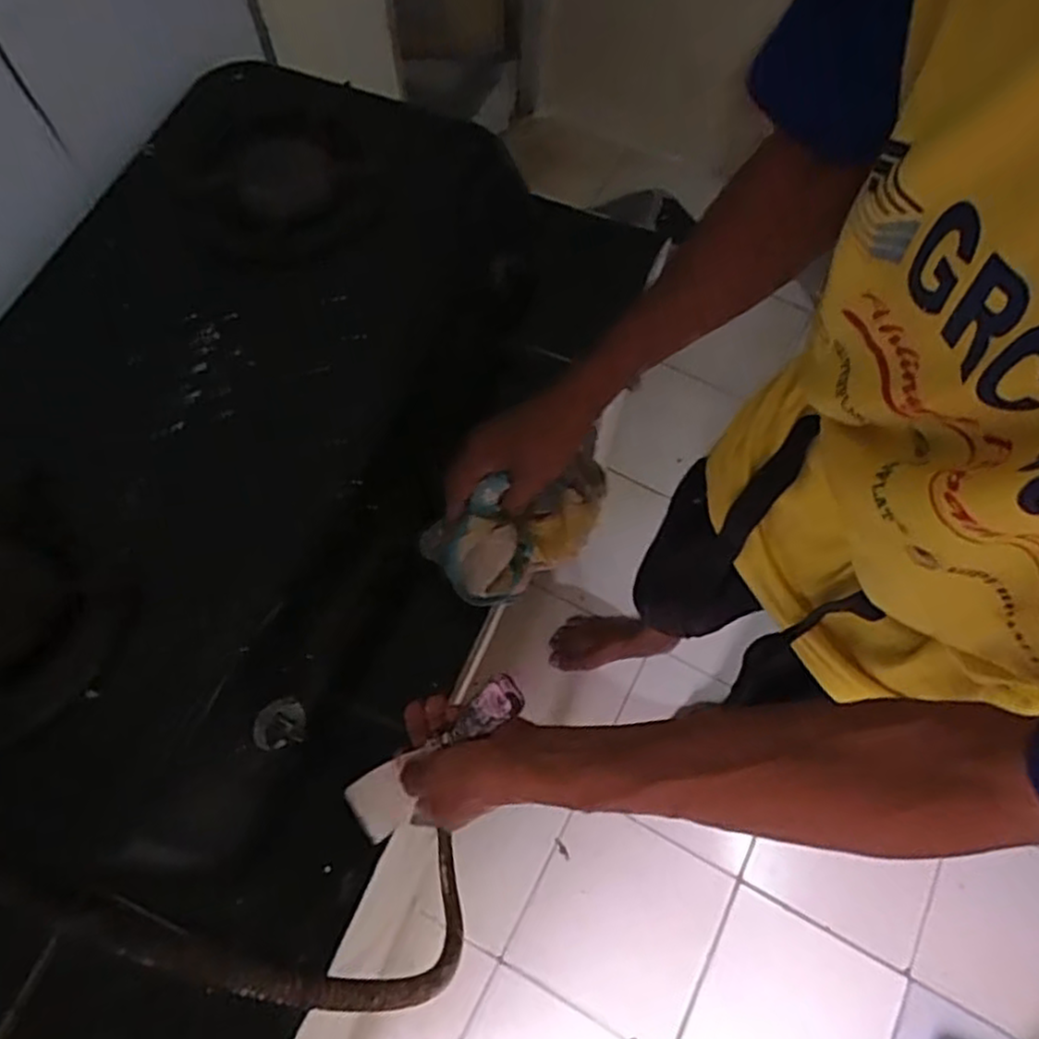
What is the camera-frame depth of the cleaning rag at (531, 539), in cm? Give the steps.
Edges: (420, 553), (595, 432)
Real size across the line of sight ≈ 17.7 cm
Size in the image = √((595 − 420)² + (553 − 432)²) = 213 px
Focal length ≈ 730 px
Distance = focal length × real size ÷ size in the image = 730 × 17.7 ÷ 213 = 60.7 cm
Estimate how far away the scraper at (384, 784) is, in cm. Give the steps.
Edges: (357, 821), (523, 695)
Real size across the line of sight ≈ 15.4 cm
Size in the image = √((523 − 357)² + (821 − 695)²) = 208 px
Distance = focal length × real size ÷ size in the image = 730 × 15.4 ÷ 208 = 54.0 cm
